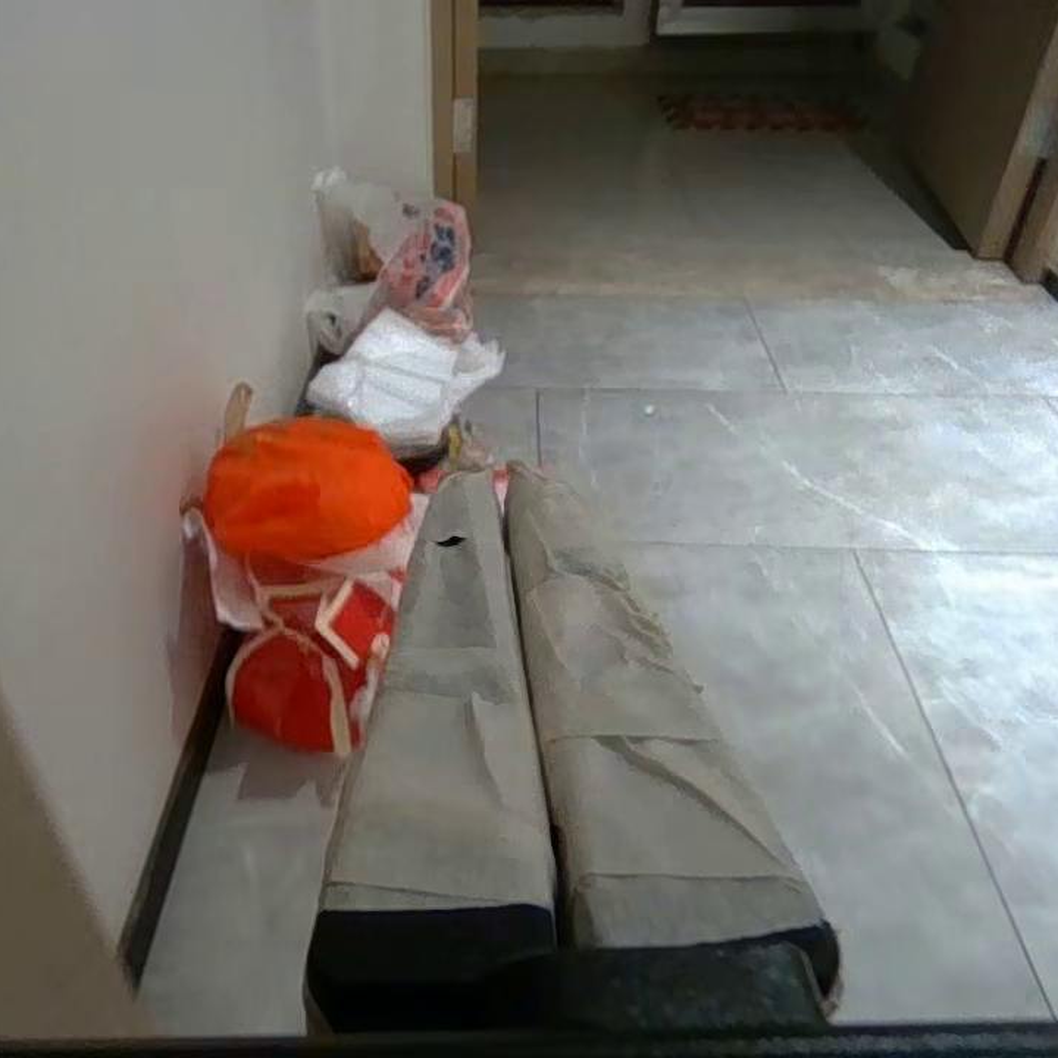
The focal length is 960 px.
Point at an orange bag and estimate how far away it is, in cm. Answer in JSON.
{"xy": [306, 479], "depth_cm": 84.1}
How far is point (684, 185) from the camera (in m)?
2.349
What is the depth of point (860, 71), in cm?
312.3
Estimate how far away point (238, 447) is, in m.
0.924
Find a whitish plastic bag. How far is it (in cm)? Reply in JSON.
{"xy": [404, 376], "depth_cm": 133.7}
